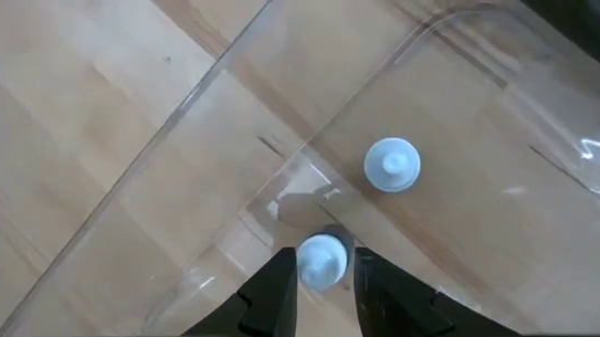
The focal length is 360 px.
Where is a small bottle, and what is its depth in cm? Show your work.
Position in the image: (326, 250)
Edges: (307, 238), (343, 274)
Size in the image = sqrt((343 - 307)^2 + (274 - 238)^2) = 51 px
Actual size: about 1.7 cm
Depth = focal length * actual size / size in the image = 360 * 1.7 / 51 = 12.0 cm
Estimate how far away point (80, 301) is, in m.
0.196
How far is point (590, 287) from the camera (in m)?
0.139
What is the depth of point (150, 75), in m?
0.173
